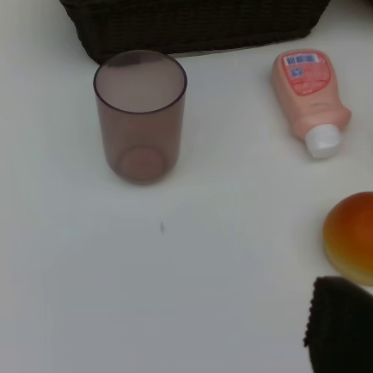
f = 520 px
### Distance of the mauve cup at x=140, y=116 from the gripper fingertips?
9.6 inches

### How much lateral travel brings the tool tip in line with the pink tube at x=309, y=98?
right by 6.1 inches

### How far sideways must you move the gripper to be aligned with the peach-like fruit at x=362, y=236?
right by 6.1 inches

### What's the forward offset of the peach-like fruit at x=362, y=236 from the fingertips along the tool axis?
7.9 inches

